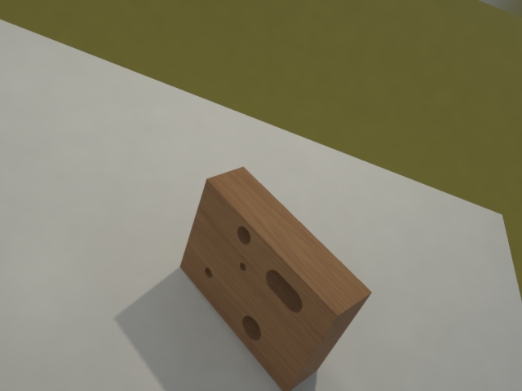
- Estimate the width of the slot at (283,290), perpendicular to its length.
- 2.0 cm.
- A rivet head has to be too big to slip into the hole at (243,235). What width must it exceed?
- 1.5 cm.
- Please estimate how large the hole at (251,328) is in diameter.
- 2.2 cm.
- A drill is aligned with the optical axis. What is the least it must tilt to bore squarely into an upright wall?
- 39°.
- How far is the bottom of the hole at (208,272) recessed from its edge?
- 0.6 cm.
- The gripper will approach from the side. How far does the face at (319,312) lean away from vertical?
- 0°.
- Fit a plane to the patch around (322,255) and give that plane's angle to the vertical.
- 90°.
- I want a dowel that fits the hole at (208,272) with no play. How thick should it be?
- 1.0 cm.
